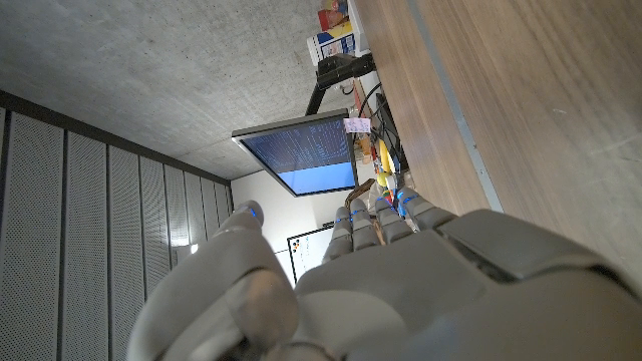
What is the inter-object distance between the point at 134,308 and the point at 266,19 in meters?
1.674

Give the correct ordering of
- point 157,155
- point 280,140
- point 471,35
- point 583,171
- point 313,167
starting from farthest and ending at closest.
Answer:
point 157,155, point 313,167, point 280,140, point 471,35, point 583,171

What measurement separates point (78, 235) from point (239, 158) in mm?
1256

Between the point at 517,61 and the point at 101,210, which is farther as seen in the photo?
the point at 101,210

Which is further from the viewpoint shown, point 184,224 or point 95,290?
point 184,224

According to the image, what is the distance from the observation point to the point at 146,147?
5.837 ft

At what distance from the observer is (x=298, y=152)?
79.7 centimetres

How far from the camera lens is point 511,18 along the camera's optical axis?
5.85 inches

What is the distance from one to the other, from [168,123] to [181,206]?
0.647 m

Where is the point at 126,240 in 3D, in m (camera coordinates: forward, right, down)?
(1.426, -1.252, 0.286)

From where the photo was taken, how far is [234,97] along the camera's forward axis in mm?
1446

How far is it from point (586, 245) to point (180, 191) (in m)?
2.266

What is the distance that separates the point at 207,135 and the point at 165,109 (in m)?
0.357

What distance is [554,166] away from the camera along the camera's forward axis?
0.144 meters

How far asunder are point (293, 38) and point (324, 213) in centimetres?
165.4

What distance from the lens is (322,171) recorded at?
93.5 centimetres

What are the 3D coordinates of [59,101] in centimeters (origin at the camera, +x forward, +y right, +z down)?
(125.6, -148.1, -46.6)

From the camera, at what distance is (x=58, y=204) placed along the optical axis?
117.8 centimetres

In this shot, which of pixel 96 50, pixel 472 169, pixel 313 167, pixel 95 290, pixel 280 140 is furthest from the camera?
pixel 95 290

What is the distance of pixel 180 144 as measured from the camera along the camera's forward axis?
182.4 cm

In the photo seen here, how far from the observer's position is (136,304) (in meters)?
1.372

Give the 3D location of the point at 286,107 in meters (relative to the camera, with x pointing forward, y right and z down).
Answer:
(1.638, -0.263, -0.568)
